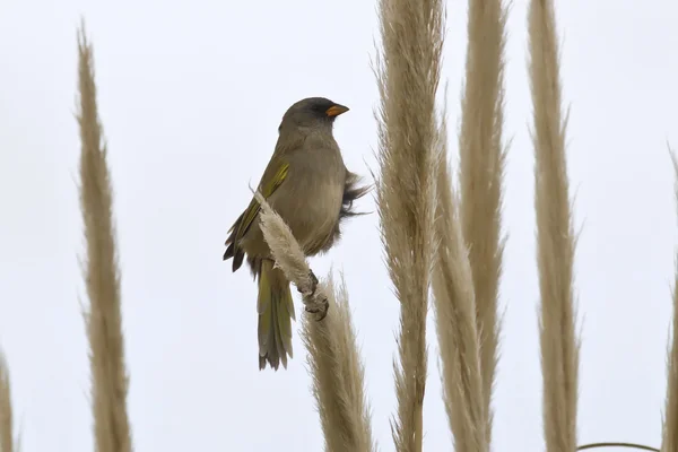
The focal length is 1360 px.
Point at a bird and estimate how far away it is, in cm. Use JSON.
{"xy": [301, 206], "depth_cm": 89.5}
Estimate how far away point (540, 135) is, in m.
0.64
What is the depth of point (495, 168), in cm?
63.5
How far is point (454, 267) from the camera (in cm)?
59.6
